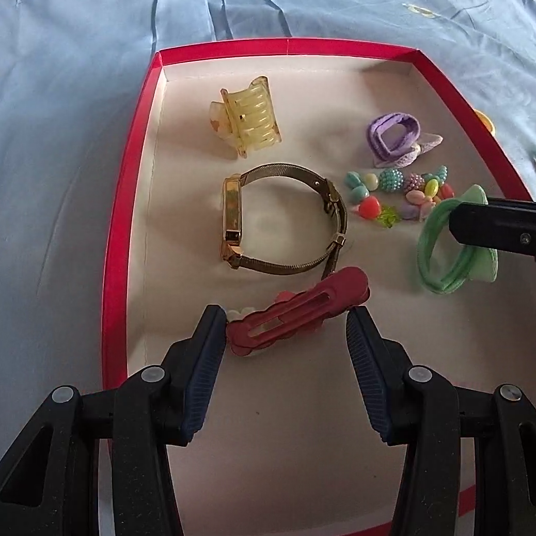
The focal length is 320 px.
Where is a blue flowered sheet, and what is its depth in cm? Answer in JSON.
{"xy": [494, 6], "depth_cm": 33.5}
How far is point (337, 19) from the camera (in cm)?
26.3
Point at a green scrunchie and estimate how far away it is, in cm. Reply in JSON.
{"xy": [476, 263], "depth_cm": 12.3}
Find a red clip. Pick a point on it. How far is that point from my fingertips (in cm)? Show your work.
Where the fingertips would meet: pixel (285, 316), depth ≈ 13.1 cm
Red clip: pixel (345, 288), depth ≈ 11.8 cm
Ahead = object depth - fingertip depth = 11.8 - 13.1 = -1.3 cm
Right of the fingertips ≈ 2.3 cm
Down from the fingertips ≈ -1.4 cm
Distance = sqrt(ahead^2 + right^2 + down^2) = sqrt((-1.3)^2 + 2.3^2 + (-1.4)^2) = 3.0 cm
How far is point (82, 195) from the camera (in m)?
0.161
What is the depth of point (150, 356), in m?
0.118
